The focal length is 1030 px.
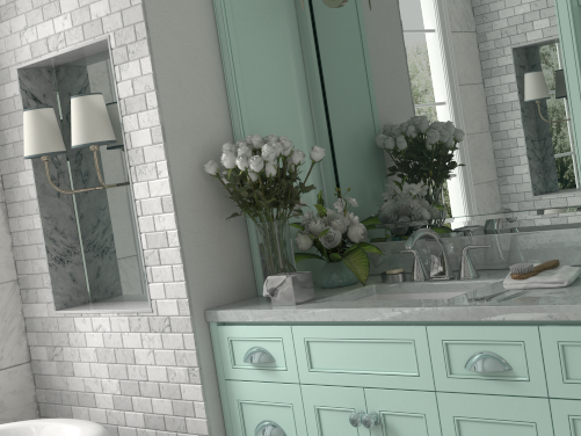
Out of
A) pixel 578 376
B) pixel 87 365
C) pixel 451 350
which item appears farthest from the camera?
pixel 87 365

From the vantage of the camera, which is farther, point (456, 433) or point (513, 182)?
point (513, 182)

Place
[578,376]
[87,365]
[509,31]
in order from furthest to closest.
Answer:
[87,365] > [509,31] > [578,376]

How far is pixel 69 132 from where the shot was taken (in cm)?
464

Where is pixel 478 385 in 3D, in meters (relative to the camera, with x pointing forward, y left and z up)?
(3.14, -0.57, -0.51)

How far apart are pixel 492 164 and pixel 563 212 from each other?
340mm

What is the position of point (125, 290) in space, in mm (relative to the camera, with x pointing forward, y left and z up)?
(4510, 722, -317)

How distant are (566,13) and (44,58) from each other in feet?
7.48

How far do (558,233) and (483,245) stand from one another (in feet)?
0.88

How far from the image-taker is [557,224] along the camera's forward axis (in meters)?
3.67

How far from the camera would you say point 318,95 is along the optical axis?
14.3ft

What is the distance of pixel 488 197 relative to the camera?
3869 mm

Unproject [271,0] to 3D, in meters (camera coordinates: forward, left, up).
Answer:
(4.29, 0.08, 0.91)

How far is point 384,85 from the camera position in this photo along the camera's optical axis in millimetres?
4136

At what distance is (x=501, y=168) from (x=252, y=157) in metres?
0.93

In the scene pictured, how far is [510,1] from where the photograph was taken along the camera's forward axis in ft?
12.1

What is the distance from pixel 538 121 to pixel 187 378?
5.40 feet

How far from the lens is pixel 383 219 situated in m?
4.24

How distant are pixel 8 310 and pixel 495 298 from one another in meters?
2.47

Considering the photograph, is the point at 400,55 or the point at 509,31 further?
the point at 400,55

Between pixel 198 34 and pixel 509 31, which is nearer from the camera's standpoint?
pixel 509 31

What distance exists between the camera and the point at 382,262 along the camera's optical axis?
14.0 feet

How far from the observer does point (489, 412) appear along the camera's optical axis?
3126 millimetres
